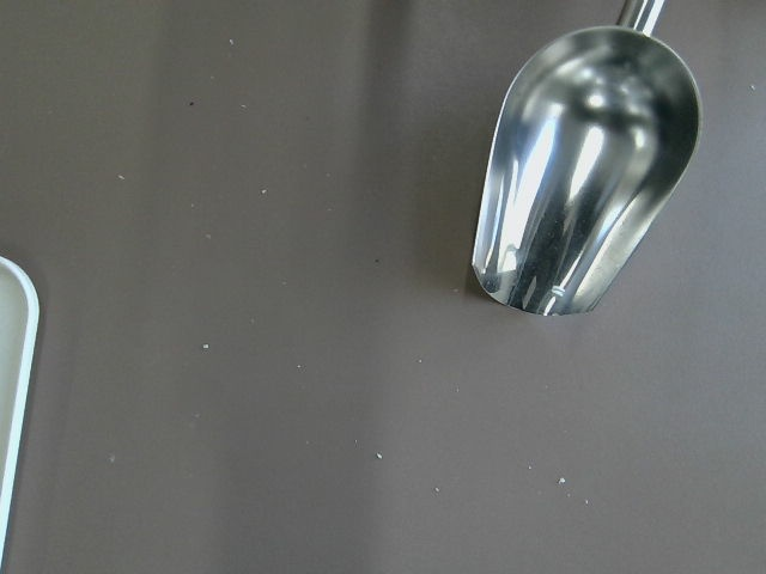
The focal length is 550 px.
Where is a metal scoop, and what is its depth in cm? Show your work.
Pixel: (596, 132)
Opposite edges: (500, 111), (669, 195)
Size in pixels = √((669 − 500)² + (195 − 111)²) = 189 px
Real size ≈ 9.4 cm
Depth = focal length × real size ÷ size in pixels = 550 × 9.4 ÷ 189 = 27.4 cm
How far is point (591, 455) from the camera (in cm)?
30.6
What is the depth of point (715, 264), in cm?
30.7
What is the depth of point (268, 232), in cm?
32.0
